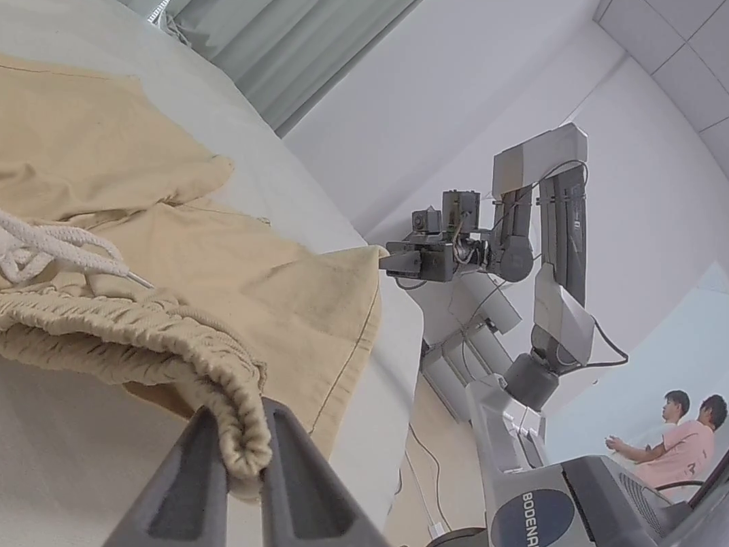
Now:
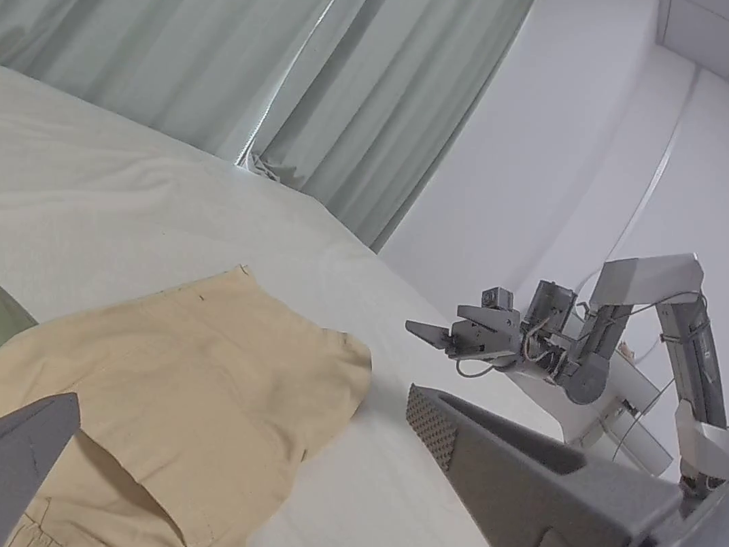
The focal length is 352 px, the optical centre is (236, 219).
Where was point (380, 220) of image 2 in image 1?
[285, 109]
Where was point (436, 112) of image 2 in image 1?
[360, 15]
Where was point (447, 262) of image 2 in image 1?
[343, 160]
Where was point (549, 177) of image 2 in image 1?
[454, 102]
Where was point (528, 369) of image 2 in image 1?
moved
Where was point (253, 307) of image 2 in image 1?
[133, 103]
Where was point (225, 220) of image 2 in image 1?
[123, 47]
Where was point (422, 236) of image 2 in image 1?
[324, 132]
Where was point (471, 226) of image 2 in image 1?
[371, 131]
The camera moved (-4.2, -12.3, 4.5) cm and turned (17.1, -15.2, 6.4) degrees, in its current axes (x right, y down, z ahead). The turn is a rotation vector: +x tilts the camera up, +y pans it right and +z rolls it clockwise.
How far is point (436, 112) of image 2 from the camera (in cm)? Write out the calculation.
Same point in image 1: (360, 15)
Lens distortion: too large to triangulate
Estimated depth ≈ 183.5 cm
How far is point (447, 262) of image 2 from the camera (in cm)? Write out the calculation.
Same point in image 1: (343, 160)
Lens distortion: too large to triangulate
Estimated depth ≈ 202.6 cm
